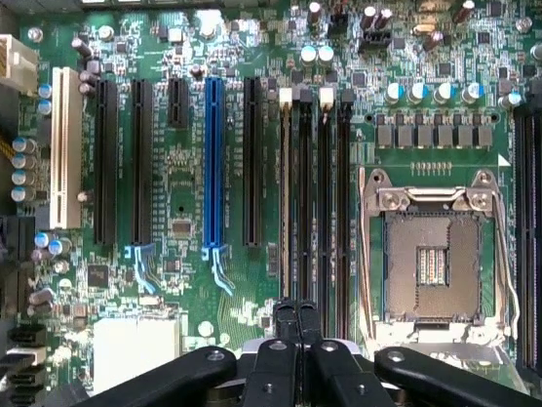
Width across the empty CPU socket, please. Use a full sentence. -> The real-world width of the empty CPU socket is close to 0.048 metres.
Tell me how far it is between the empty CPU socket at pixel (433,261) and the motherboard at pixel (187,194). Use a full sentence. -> The empty CPU socket and the motherboard sit about 0.136 metres from each other.
